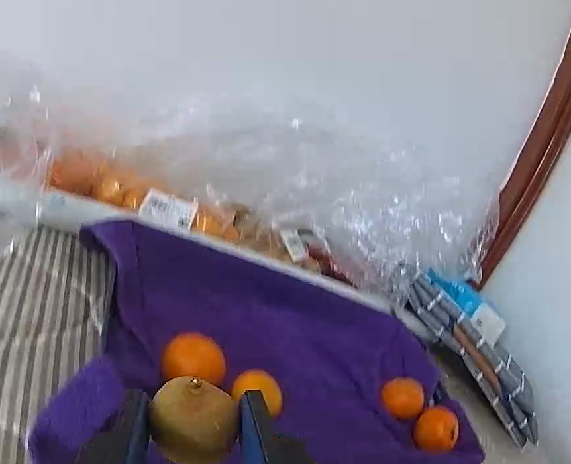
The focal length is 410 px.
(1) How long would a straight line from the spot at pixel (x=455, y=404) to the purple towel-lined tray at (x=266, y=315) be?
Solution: I get 210 mm.
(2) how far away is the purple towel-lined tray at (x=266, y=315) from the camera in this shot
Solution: Approximately 369 mm.
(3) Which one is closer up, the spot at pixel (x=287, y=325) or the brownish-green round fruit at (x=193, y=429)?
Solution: The brownish-green round fruit at (x=193, y=429), by the look of it.
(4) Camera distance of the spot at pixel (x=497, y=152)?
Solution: That's 711 mm.
